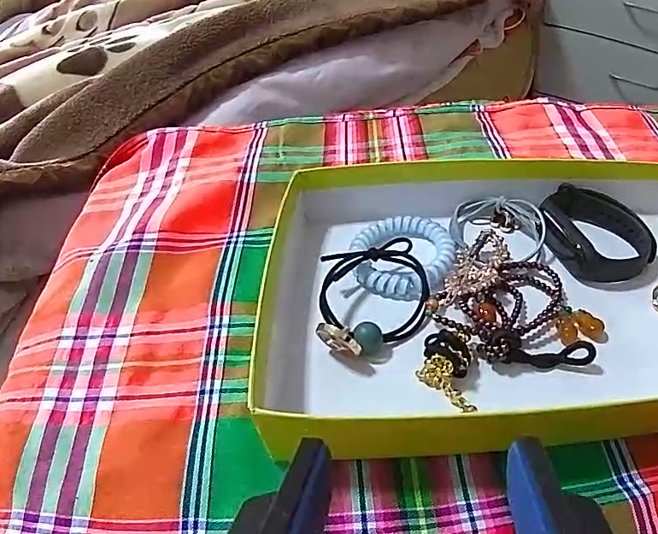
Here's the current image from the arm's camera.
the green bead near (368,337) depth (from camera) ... 214 millimeters
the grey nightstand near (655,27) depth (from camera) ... 695 millimeters
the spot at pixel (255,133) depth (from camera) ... 373 millimeters
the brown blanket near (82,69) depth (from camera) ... 689 millimeters
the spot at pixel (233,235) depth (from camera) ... 293 millimeters
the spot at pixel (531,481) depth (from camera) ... 91 millimeters
